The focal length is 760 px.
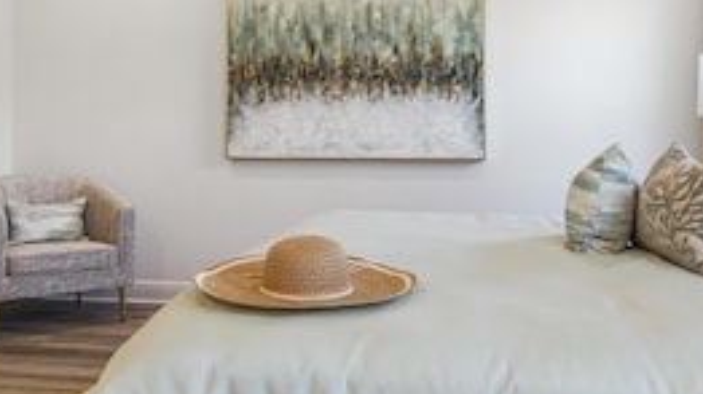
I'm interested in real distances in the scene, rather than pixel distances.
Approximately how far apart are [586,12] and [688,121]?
82 cm

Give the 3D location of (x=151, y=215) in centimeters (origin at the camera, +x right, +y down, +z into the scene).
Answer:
(-126, 10, 476)

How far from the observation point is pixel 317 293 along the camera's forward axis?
5.32ft

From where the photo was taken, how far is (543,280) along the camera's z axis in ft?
6.10

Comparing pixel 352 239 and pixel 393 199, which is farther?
pixel 393 199

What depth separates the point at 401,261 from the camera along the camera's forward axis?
208 centimetres

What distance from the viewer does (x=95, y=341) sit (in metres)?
3.99

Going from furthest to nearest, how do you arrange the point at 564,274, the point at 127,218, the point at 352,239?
the point at 127,218 > the point at 352,239 > the point at 564,274

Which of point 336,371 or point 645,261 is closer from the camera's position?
point 336,371

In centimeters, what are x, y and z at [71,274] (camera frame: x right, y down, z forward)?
(-151, 40, 409)

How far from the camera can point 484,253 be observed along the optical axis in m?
2.19

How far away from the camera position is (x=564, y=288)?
1782 millimetres

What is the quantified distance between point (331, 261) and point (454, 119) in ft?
9.59

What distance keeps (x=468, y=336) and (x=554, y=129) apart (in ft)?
10.5

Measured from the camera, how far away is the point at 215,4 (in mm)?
4566

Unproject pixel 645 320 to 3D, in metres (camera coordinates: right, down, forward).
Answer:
(0.55, 0.22, 1.52)

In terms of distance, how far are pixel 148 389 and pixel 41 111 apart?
3.90m

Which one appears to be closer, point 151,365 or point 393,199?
point 151,365

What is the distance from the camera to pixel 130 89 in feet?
15.4

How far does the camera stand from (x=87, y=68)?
471 centimetres

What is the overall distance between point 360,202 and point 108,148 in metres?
1.62

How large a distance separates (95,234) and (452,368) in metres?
3.54

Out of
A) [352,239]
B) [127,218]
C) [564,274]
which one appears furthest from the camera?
[127,218]
